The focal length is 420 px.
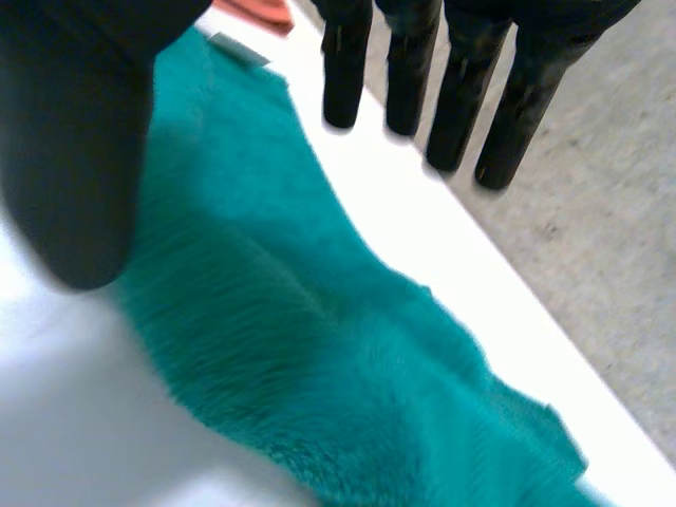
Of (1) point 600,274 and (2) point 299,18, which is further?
(2) point 299,18

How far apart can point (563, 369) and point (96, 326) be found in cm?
48.1

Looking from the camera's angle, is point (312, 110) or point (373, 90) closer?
point (312, 110)

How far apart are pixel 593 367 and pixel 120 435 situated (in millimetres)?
609

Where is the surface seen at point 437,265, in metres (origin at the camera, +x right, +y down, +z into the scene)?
(0.099, 0.015, 0.401)

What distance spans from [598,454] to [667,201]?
0.323 meters

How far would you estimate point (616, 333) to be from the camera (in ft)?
1.782

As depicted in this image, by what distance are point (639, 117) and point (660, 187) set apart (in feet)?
0.297

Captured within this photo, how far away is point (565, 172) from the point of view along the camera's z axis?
1.845ft

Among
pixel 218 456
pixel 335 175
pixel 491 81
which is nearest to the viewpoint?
pixel 218 456

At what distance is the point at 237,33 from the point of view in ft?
1.439

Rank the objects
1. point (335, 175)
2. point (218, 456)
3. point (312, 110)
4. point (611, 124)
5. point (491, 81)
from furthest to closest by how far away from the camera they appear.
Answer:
point (491, 81)
point (611, 124)
point (312, 110)
point (335, 175)
point (218, 456)

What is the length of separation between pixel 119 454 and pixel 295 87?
40.4 centimetres

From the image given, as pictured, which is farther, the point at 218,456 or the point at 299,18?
the point at 299,18

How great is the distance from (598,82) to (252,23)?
0.444 meters

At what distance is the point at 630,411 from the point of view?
54.1 centimetres

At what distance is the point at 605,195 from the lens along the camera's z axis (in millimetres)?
538

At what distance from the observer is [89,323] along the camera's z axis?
14.7cm

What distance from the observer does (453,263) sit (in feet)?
1.436

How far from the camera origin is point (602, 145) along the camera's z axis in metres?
0.536

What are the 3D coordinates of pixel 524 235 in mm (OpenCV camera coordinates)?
(274, -22, 599)

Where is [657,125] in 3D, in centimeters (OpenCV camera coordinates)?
(39.4, -15.2, 50.2)

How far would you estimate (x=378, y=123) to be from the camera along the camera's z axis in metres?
0.612
